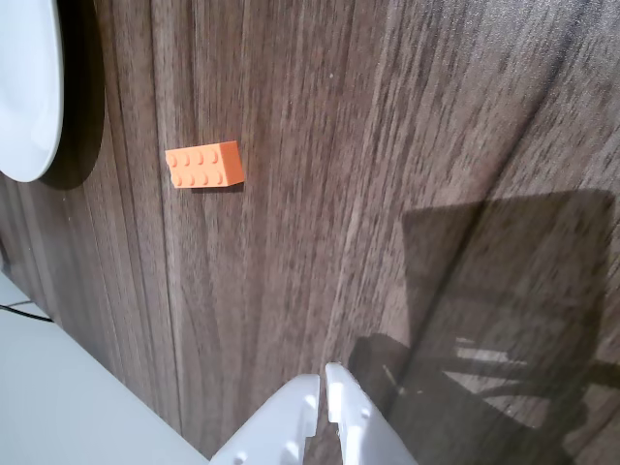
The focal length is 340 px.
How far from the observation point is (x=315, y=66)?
11.0cm

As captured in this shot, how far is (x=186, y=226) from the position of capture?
180 millimetres

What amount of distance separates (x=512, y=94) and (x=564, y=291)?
5.3 centimetres

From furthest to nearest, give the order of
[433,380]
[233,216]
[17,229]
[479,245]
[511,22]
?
[17,229], [233,216], [433,380], [479,245], [511,22]

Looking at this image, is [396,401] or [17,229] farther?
[17,229]

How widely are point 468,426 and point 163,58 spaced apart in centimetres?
19.1

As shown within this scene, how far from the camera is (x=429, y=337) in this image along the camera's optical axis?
118 mm

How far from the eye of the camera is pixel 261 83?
0.12 meters

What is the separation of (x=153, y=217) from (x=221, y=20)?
0.11 m

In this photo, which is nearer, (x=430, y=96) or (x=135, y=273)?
(x=430, y=96)

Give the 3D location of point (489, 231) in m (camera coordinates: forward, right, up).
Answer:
(0.096, 0.059, 0.007)

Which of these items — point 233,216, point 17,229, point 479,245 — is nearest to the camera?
point 479,245

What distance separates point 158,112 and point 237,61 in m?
0.06

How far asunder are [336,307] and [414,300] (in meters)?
0.03

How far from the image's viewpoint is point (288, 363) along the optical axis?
16.9 centimetres

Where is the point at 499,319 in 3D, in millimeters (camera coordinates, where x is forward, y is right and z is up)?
(102, 66, -20)

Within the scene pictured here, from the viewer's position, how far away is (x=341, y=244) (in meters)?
0.13

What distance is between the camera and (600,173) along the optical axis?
0.08 m

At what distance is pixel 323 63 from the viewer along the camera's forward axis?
0.11m

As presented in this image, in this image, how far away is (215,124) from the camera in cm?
14.4

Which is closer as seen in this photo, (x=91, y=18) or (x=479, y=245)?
(x=479, y=245)

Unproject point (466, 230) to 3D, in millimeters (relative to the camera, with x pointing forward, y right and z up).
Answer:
(100, 54, 7)

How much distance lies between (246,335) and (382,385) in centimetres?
7.5
